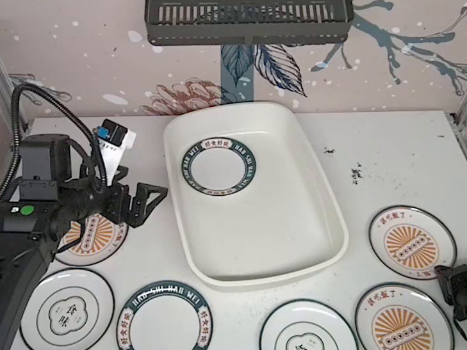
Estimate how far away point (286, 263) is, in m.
0.950
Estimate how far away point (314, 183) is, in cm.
104.0
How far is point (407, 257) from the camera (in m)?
0.973
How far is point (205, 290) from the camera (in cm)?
91.8
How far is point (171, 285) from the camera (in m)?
0.930
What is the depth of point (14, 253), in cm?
51.6
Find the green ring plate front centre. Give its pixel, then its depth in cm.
(164, 329), 88.2 cm
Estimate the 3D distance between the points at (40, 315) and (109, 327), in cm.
14.1
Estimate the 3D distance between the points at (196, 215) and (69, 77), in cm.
48.2
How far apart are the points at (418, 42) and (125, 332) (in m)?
0.913
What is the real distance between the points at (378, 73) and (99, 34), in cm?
68.7
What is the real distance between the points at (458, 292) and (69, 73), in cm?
98.1
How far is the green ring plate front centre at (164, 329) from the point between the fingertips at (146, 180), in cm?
30.0
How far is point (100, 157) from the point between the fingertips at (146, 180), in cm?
14.4
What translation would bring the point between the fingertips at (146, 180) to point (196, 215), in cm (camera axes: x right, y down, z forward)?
7.5, 8.9, 25.7
